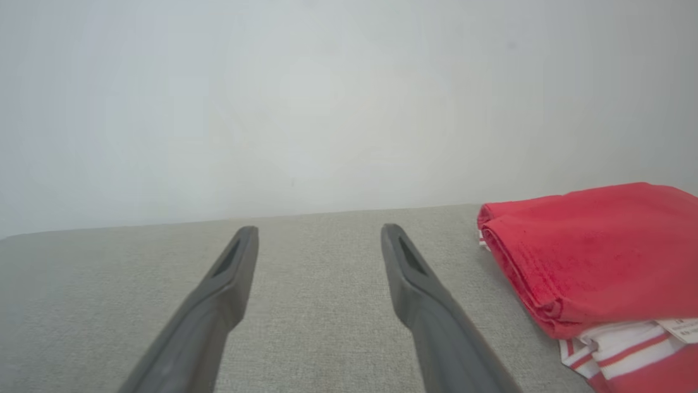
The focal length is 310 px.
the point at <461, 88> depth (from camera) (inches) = 21
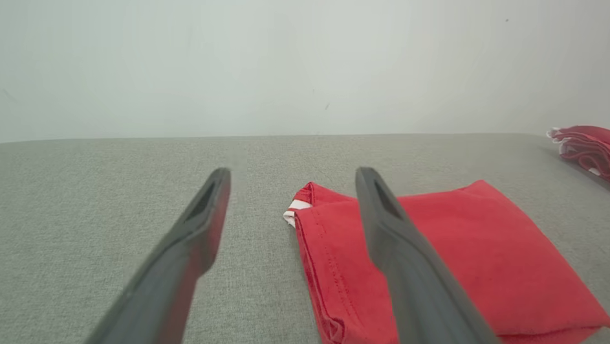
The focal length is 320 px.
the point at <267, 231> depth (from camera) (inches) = 11
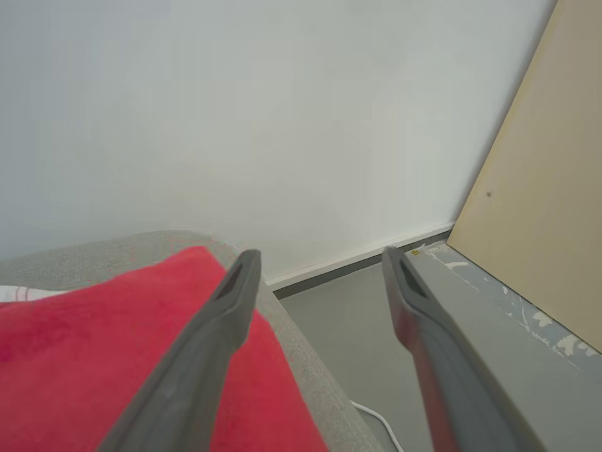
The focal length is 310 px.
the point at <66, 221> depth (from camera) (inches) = 16
